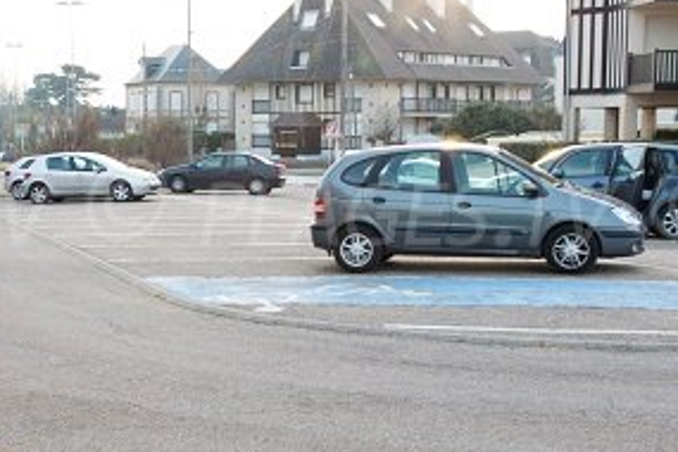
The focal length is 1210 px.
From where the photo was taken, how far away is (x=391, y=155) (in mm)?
16176

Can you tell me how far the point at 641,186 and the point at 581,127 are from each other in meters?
19.1

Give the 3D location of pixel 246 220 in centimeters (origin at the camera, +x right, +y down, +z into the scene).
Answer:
(-212, -14, 2758)

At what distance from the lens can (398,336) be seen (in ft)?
37.4

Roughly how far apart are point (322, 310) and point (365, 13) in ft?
229

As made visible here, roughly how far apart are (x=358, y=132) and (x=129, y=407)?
69.3 m

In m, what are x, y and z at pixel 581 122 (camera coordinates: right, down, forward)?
(7.90, -3.39, 41.17)

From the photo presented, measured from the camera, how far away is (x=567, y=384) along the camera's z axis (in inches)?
372

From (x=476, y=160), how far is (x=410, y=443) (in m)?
8.83

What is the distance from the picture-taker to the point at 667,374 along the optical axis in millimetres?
9918

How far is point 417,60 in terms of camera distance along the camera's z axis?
266ft

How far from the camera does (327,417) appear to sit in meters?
8.17

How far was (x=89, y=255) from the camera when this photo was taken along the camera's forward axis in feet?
62.5

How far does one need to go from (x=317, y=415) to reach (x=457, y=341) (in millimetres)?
3247

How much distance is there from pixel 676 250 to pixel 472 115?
154 feet

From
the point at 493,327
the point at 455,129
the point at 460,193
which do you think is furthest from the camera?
the point at 455,129

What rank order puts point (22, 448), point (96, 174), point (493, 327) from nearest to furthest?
point (22, 448), point (493, 327), point (96, 174)

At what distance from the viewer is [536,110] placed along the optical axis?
75.2 m

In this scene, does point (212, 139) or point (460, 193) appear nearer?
point (460, 193)

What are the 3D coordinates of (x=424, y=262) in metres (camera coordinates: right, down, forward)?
(1.20, 0.53, 17.43)

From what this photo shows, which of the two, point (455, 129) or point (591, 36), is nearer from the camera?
point (591, 36)

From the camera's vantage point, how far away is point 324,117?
79.3 metres

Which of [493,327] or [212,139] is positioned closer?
[493,327]
